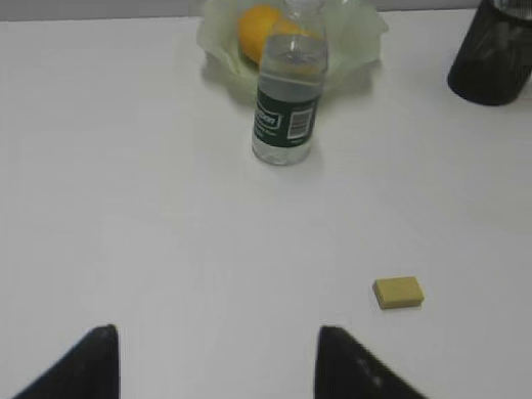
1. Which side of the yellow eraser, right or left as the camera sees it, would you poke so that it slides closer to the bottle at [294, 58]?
right
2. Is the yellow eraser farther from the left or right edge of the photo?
left
